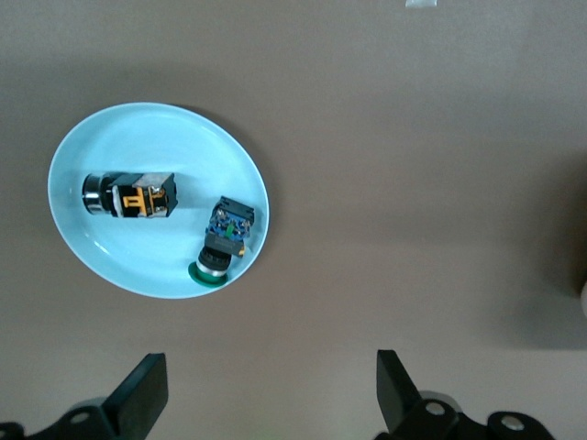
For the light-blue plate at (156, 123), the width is 19 centimetres.
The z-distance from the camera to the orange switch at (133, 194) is 28 centimetres.
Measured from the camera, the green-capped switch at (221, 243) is 31 centimetres away.
